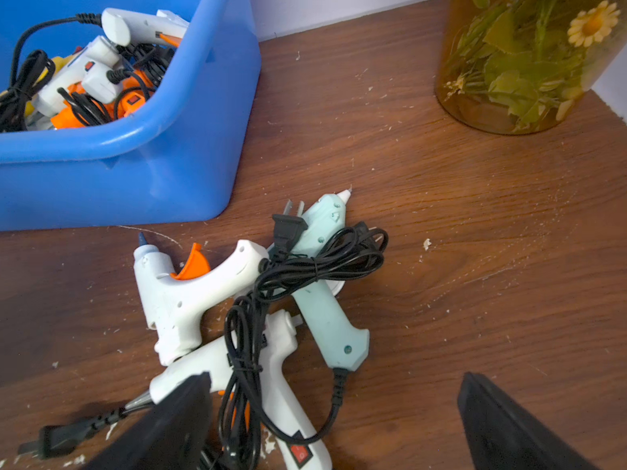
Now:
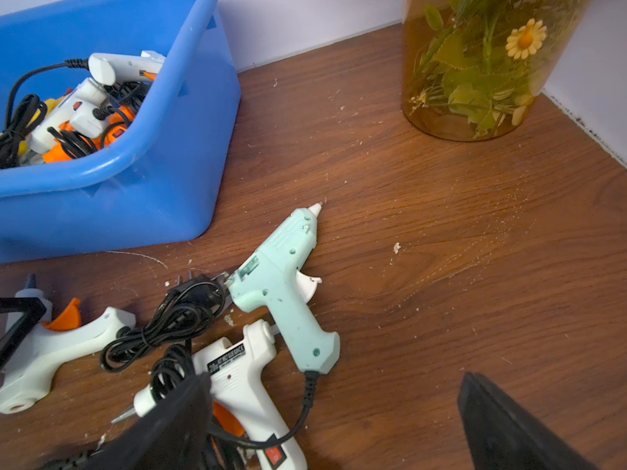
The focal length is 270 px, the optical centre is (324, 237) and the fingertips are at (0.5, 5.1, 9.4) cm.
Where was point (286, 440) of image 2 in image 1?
[314, 441]
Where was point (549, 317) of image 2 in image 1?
[588, 329]
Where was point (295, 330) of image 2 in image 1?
[324, 324]
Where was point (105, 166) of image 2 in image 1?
[128, 137]
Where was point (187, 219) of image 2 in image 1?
[206, 199]
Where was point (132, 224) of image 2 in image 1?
[150, 202]
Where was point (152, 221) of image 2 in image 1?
[170, 199]
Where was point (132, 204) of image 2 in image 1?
[152, 180]
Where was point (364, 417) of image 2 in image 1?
[390, 419]
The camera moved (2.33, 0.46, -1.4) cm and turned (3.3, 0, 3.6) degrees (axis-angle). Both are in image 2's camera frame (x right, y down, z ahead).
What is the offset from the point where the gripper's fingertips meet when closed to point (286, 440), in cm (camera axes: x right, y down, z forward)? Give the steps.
In image 1: (314, 441)
Lens distortion: small
Corrected for the turn = (314, 441) rotated by (-3.3, 0, -3.6) degrees = (327, 467)
Shift in x = 327 - 286 = 41 px
Pixels from centre = 327 - 324 = 3 px
Depth = (focal length * move right - pixels from centre * move ahead) / shift = (270 * 2.33 - 3 * (-1.4)) / 41 = (629.1 - (-4.2)) / 41 = 633.3 / 41 = 15.4 cm
Right of the camera ~ -2.2 cm
Down from the camera ~ 10.8 cm
Offset = (right, down, depth) - fingertips = (-2.2, 10.8, 15.4) - (0.5, 5.1, 9.4) = (-2.7, 5.7, 6.0) cm
Between the fingers? no
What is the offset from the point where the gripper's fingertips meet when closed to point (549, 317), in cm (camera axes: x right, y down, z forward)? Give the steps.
In image 1: (588, 329)
Lens distortion: small
Corrected for the turn = (588, 329) rotated by (-3.3, 0, -3.6) degrees = (599, 329)
Shift in x = 599 - 549 = 50 px
Pixels from centre = 599 - 324 = 275 px
Depth = (focal length * move right - pixels from centre * move ahead) / shift = (270 * 2.33 - 275 * (-1.4)) / 50 = (629.1 - (-385)) / 50 = 1014.1 / 50 = 20.3 cm
Right of the camera ~ 16.9 cm
Down from the camera ~ 5.6 cm
Offset = (right, down, depth) - fingertips = (16.9, 5.6, 20.3) - (0.5, 5.1, 9.4) = (16.4, 0.5, 10.9) cm
Between the fingers? no
